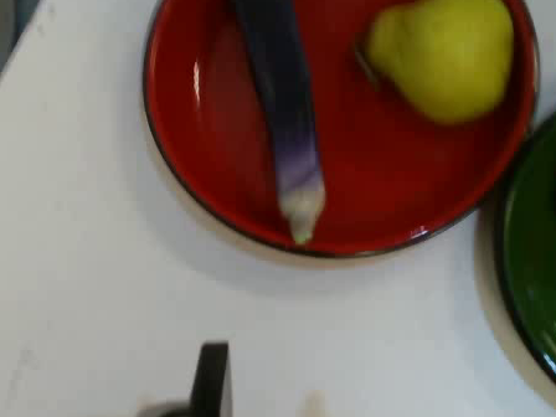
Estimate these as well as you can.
[request] camera to the green plate at x=552, y=292 distance pls
[reply] 45.7 cm
[request] If I'm looking through this camera, how far away is the pear at x=446, y=50?
[reply] 43.6 cm
[request] Find the real distance, not the image one, between the green plate at x=552, y=292 and the point at x=196, y=103.
[reply] 25.5 cm
[request] Estimate the real-world distance between the pear at x=446, y=50 and the point at x=252, y=217.
[reply] 15.2 cm
[request] Give the 3D distance separating the point at x=108, y=165 and the eggplant at x=278, y=82.
[reply] 12.9 cm
[request] Give the depth of the eggplant at x=278, y=82 relative to the camera.
[reply] 47.0 cm
